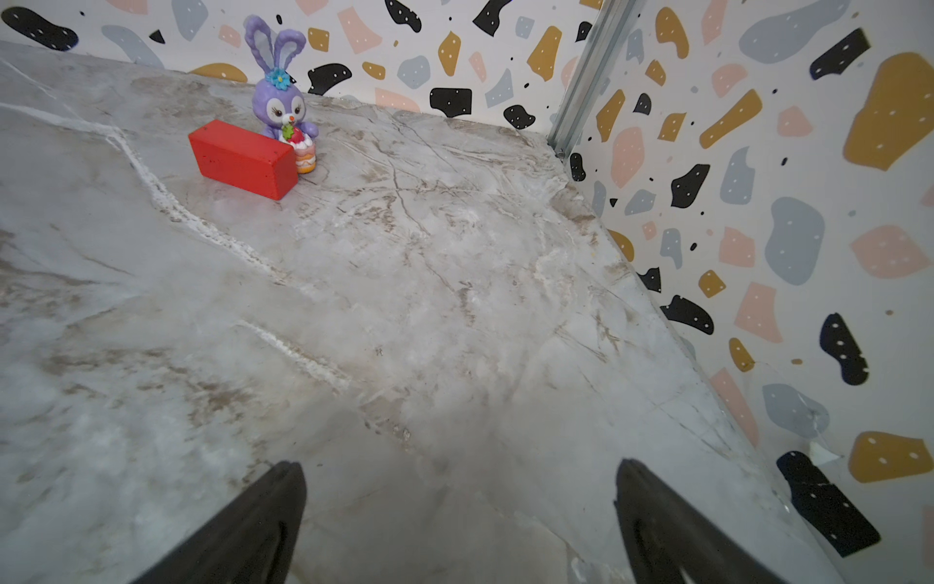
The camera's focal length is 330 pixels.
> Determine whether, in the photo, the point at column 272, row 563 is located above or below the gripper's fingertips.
In the photo, the point at column 272, row 563 is below the gripper's fingertips.
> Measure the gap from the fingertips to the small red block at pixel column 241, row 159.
The small red block at pixel column 241, row 159 is 23.7 cm away.
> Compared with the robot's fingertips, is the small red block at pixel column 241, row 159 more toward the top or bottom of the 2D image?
The small red block at pixel column 241, row 159 is closer to the top edge than the robot's fingertips.
